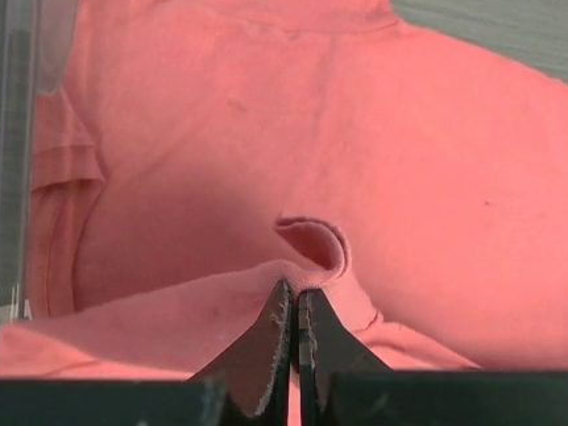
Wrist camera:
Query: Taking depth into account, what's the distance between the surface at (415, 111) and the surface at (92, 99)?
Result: 23.9cm
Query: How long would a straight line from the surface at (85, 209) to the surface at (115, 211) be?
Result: 1.8cm
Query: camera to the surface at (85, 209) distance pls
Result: 32.8cm
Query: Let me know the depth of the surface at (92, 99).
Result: 33.1cm
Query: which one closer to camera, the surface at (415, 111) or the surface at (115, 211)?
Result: the surface at (115, 211)
